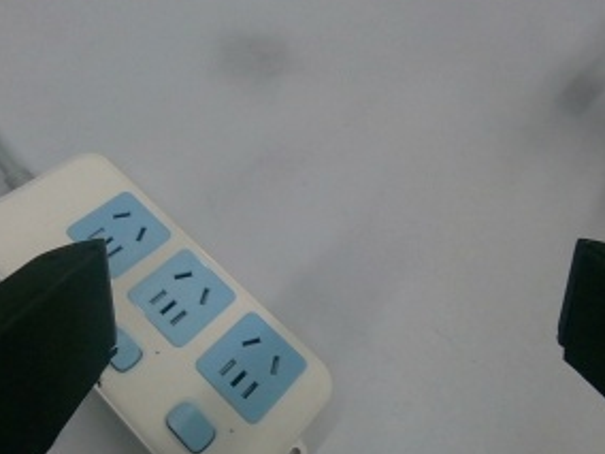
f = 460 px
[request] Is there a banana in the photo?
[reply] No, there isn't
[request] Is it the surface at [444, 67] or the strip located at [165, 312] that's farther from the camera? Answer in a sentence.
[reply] The more distant is the surface at [444, 67].
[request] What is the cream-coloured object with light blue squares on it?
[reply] A power strip
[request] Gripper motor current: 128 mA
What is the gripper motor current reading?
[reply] The gripper motor current is 128 mA.
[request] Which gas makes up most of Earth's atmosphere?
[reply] Nitrogen
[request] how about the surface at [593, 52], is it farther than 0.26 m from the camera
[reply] Yep.
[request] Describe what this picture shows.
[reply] A white power strip with light blue sockets and buttons lies on a pale grey surface, with dark gripper fingers at the left and right edges.
